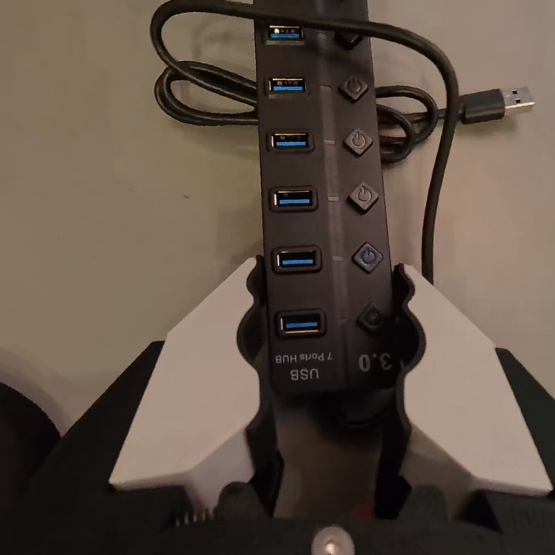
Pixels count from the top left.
- How far from the camera would you say point (268, 31) is?
- 5.9 in
- From where this photo was taken, how far away is point (203, 161)?
- 7.2 in
- What's the camera's distance to point (240, 479)?
- 2.8 in
- Estimate depth: point (490, 25).
- 7.1 in
- How far would I have to move to get from point (268, 31) to point (510, 376) in a straight line?
- 5.9 in
